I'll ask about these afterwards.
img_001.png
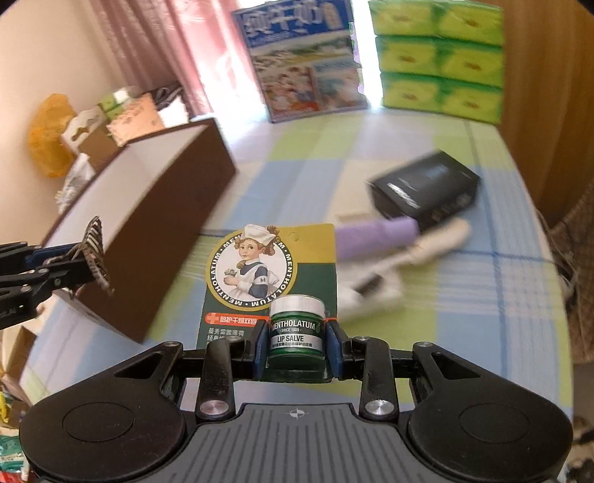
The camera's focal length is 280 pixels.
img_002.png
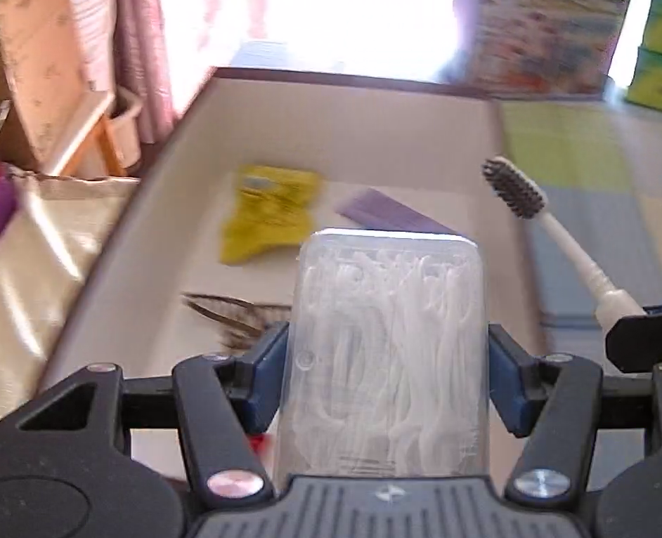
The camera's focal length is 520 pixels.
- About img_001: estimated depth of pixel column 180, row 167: 0.360 m
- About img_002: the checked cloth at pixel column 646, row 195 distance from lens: 0.489 m
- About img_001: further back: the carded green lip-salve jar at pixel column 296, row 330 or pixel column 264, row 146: pixel column 264, row 146
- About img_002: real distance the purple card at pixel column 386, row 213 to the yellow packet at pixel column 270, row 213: 0.099 m
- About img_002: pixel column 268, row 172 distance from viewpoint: 0.468 m
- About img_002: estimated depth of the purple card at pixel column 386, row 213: 0.453 m
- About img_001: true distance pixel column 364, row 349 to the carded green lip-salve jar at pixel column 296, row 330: 0.030 m
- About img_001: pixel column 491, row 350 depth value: 0.208 m
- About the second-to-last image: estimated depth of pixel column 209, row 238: 0.405 m
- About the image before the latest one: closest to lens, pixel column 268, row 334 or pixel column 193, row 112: pixel column 268, row 334
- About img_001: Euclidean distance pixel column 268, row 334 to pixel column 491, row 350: 0.230 m
